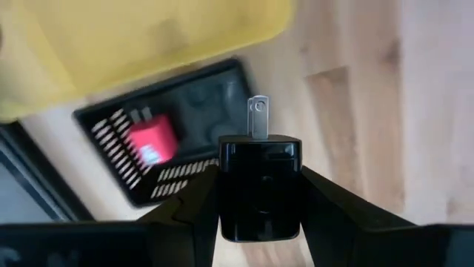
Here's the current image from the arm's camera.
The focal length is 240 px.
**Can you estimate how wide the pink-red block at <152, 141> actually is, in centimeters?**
About 4.0cm across.

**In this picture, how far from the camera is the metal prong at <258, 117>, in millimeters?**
It's 95mm away.

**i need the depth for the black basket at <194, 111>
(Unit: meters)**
That's 0.246m.

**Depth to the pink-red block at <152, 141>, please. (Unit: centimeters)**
The pink-red block at <152, 141> sits about 22.7cm away.

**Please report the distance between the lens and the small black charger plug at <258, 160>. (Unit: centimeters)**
Approximately 8.8cm.

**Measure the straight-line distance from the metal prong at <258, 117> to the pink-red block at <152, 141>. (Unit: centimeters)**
Straight line: 16.0cm.

